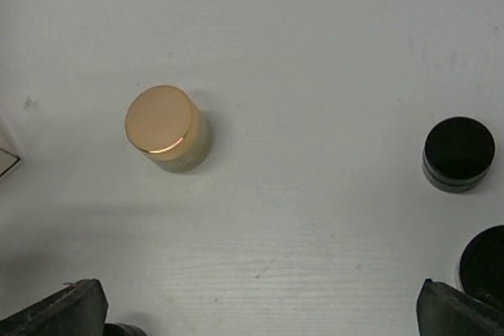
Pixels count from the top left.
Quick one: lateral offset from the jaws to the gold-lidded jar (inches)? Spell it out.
left: three inches
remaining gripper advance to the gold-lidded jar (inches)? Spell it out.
nine inches
